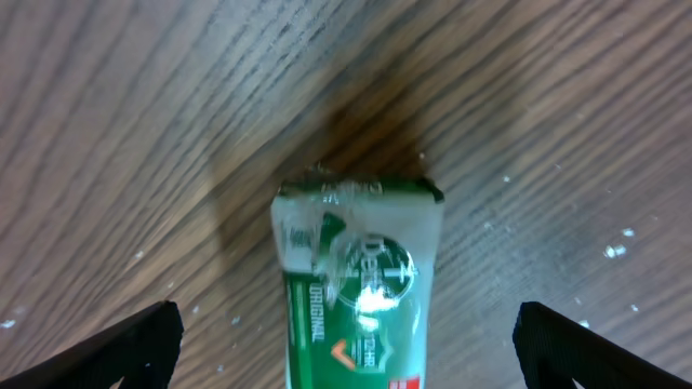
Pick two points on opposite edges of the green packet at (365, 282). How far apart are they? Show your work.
True span ≈ 5.0 cm
Opposite edges: (285, 282), (431, 282)
Span in pixels = 431 − 285 = 146 px
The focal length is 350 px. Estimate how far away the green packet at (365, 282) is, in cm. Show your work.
Depth = focal length × true span / span in pixels = 350 × 5.0 / 146 = 12.0 cm
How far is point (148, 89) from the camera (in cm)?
12.5
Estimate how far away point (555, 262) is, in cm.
14.5
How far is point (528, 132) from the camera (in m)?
0.13
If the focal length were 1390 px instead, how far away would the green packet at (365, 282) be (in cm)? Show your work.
Depth = focal length × true span / span in pixels = 1390 × 5.0 / 146 = 47.6 cm
